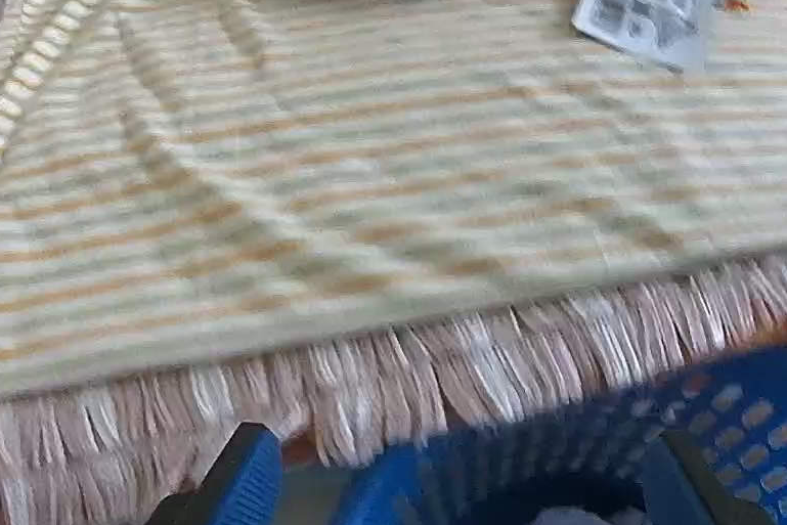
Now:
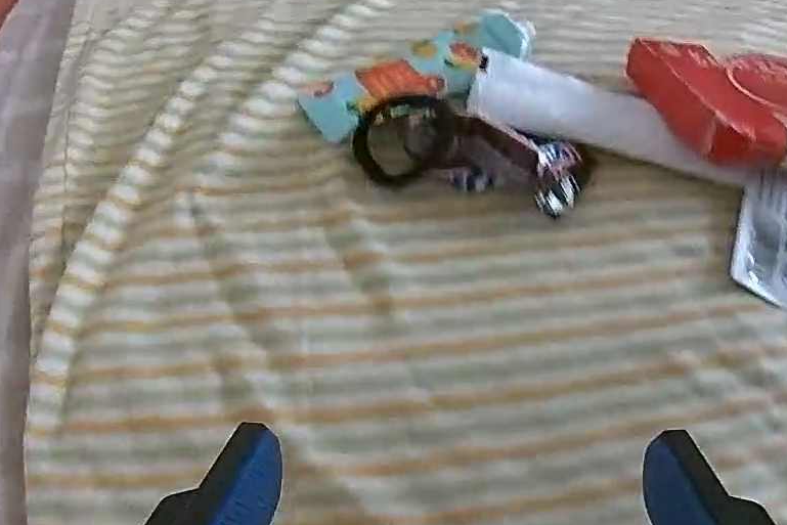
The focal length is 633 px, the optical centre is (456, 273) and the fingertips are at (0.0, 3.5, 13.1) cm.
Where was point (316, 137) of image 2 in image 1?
out of view
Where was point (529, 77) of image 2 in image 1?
out of view
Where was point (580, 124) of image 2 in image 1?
out of view
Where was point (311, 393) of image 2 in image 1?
[192, 122]
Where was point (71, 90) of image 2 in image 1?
out of view
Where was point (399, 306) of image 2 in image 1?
[272, 59]
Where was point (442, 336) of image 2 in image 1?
[306, 75]
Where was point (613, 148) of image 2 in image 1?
out of view
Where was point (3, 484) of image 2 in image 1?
out of view
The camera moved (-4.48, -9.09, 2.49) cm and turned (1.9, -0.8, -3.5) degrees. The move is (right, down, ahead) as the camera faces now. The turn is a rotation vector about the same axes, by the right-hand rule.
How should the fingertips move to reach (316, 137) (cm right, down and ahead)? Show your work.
Same point in image 1: out of view, so can't triangulate
Estimated depth ~ 24.5 cm
Right of the camera ~ -5.6 cm
Down from the camera ~ -5.5 cm
Offset = (right, down, depth) - fingertips = (-5.6, -5.5, 24.5) - (0.0, 3.5, 13.1) = (-5.6, -9.0, 11.4) cm
Is that point where the fingertips would close? no
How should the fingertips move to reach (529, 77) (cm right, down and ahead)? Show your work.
Same point in image 1: out of view, so can't triangulate
Estimated depth ~ 24.6 cm
Right of the camera ~ 2.9 cm
Down from the camera ~ -7.9 cm
Offset = (right, down, depth) - fingertips = (2.9, -7.9, 24.6) - (0.0, 3.5, 13.1) = (2.9, -11.4, 11.5) cm
Is that point where the fingertips would close? no
